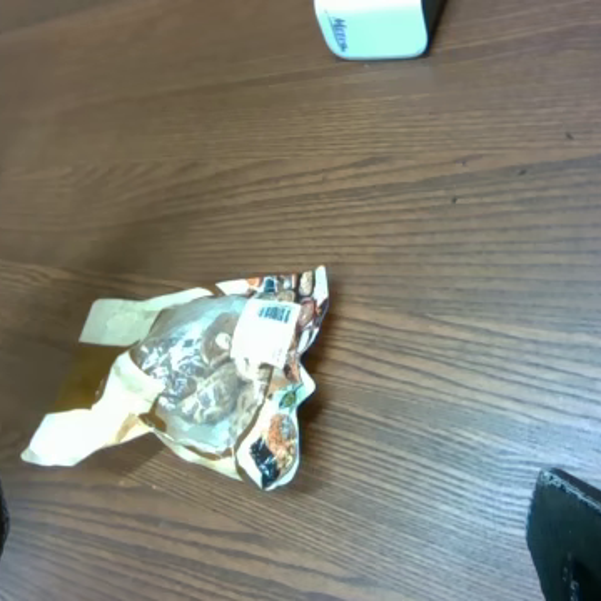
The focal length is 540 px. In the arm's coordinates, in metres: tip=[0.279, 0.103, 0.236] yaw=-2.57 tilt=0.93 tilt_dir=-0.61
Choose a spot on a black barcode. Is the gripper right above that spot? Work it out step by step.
Black barcode: at (277, 314)
Where the gripper would land: (470, 522)
Gap right in the image ≈ -0.105 m
Gap up in the image ≈ 0.131 m
Image right, in the arm's axes = (cos(yaw), sin(yaw)) = (cos(-2.57), sin(-2.57)) = (-0.841, -0.541)
Image up, in the arm's axes = (-sin(yaw), cos(yaw)) = (0.541, -0.841)
Move = gap right * image right + gap up * image up = -0.105 * (-0.841, -0.541) + 0.131 * (0.541, -0.841) = (0.159, -0.053) m
Goal = tip + move = (0.279, 0.103) + (0.159, -0.053) = (0.438, 0.050) m
Distance to move = sqrt(0.159^2 + (-0.053)^2) = 0.168 m
Lined up (within 0.02 m)? 0.168 >= 0.02, so no
